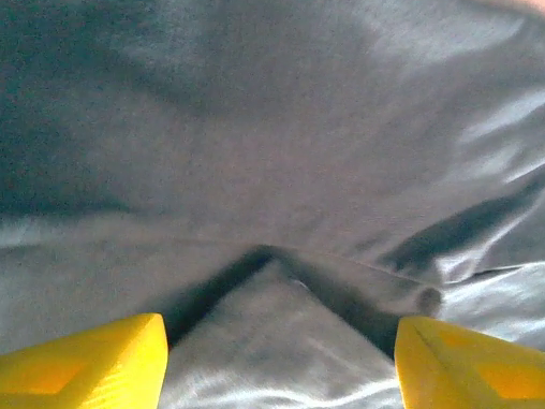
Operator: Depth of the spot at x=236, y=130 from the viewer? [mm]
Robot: That's 143 mm.
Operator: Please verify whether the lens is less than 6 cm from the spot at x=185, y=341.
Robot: no
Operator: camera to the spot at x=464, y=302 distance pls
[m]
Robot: 0.238 m or so.
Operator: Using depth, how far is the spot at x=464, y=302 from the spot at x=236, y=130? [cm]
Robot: About 17.4 cm apart.
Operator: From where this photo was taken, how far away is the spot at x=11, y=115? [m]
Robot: That's 0.111 m.
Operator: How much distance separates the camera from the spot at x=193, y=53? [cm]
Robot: The spot at x=193, y=53 sits about 12.8 cm away.
